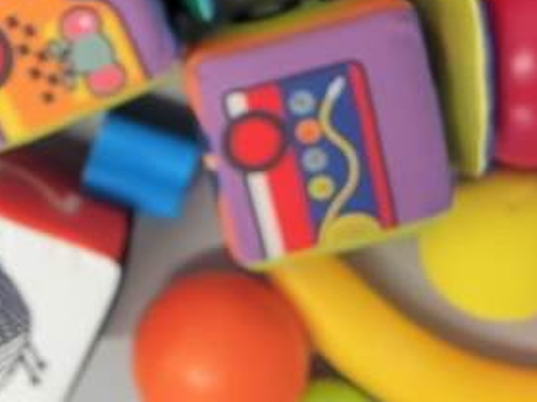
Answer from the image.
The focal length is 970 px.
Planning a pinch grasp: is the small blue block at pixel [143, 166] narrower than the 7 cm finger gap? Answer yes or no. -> yes
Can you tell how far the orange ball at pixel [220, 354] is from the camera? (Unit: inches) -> 14.8 in
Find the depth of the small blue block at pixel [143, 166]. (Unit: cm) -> 38.3 cm
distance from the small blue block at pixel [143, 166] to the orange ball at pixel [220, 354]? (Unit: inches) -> 3.1 in
